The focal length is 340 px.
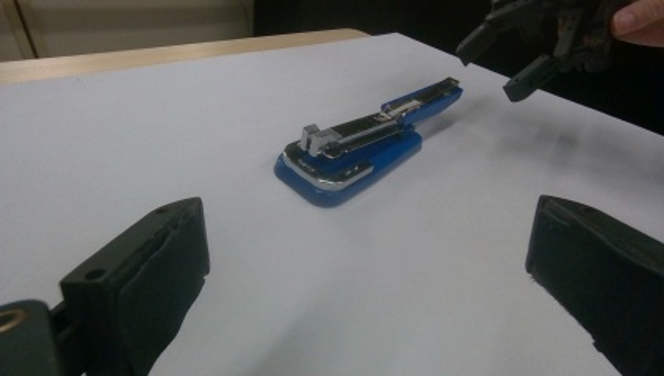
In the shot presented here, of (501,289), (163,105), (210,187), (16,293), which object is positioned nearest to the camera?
(16,293)

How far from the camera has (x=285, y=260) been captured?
0.18 m

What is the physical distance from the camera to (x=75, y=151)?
218 millimetres

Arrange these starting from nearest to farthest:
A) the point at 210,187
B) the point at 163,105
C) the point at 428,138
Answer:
the point at 210,187 < the point at 163,105 < the point at 428,138

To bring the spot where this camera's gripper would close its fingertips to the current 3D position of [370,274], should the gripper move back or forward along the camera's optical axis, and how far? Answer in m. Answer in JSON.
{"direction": "forward", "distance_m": 0.073}

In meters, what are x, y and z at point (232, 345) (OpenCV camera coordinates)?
(-0.043, 0.067, 0.145)

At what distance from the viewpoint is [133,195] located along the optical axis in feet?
0.65

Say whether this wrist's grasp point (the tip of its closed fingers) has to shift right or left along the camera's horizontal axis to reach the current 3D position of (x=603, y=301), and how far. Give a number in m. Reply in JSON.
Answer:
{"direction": "right", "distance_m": 0.047}

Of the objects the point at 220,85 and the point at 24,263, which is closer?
the point at 24,263

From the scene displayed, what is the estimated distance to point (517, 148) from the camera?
34.0cm

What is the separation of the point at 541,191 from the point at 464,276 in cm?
14.1

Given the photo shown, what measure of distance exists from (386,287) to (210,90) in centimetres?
24.0

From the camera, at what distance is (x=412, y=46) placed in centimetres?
54.7

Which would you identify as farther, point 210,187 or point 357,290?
point 210,187

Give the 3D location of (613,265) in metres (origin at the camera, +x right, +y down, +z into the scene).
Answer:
(0.056, 0.016, 0.068)

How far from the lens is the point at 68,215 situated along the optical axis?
0.18 meters

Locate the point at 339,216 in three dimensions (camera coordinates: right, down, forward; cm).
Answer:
(0.4, 1.8, 21.8)

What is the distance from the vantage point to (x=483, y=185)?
0.907ft

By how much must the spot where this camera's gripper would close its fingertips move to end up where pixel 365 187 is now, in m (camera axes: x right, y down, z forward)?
(0.014, -0.008, 0.131)

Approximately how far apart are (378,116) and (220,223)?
148 millimetres

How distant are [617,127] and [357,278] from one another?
1.531ft

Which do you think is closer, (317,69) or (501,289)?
(501,289)

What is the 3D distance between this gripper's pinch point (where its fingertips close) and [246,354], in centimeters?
8.3

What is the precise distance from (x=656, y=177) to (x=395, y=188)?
1.008ft

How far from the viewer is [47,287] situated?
0.15 metres

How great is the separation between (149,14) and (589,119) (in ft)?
5.18

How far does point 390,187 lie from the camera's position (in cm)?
25.1
